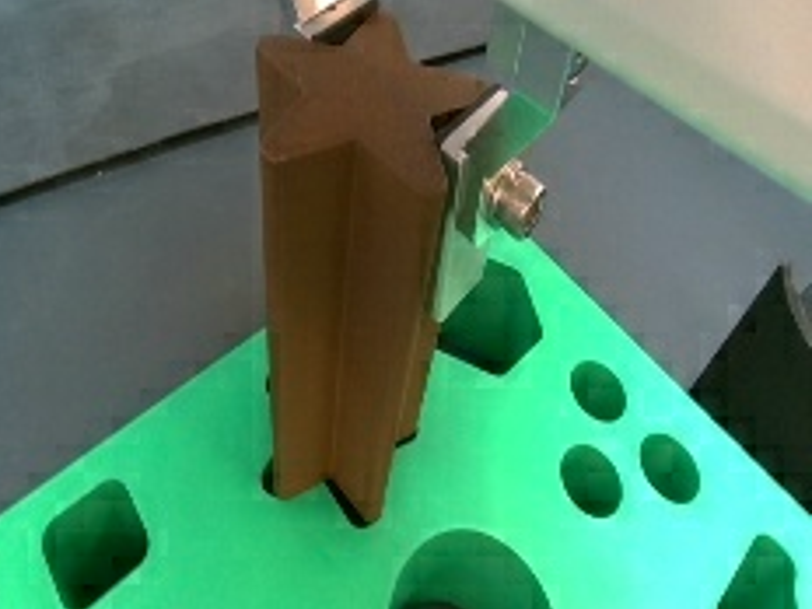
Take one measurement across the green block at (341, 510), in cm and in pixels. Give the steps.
True size ≈ 26.5 cm
Endpoints: (12, 510), (799, 510)
Size in pixels = 799 - 12 = 787 px
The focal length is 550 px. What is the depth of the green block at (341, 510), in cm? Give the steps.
Distance = focal length × true size / size in pixels = 550 × 26.5 / 787 = 18.5 cm
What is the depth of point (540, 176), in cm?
35.4
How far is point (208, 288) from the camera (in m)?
0.284
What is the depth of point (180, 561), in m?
0.166
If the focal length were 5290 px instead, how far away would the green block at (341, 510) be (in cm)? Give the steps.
Distance = focal length × true size / size in pixels = 5290 × 26.5 / 787 = 178.1 cm
